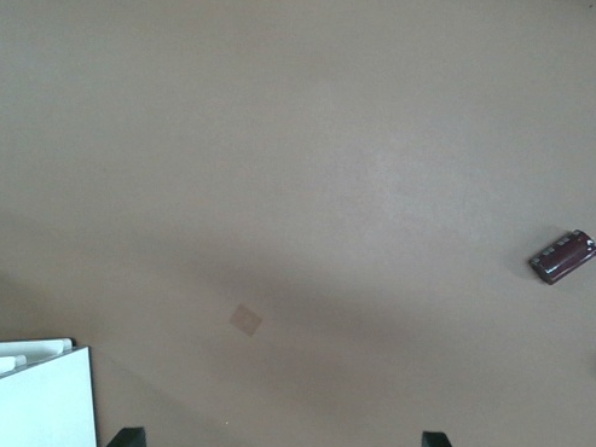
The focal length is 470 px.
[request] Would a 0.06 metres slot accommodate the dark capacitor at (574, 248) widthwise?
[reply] Yes.
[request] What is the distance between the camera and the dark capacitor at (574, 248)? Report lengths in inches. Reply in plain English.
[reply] The camera sees the dark capacitor at (574, 248) at a depth of 16.9 inches.
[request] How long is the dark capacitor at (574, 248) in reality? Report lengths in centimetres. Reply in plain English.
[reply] The estimated length of the dark capacitor at (574, 248) is 5.6 centimetres.
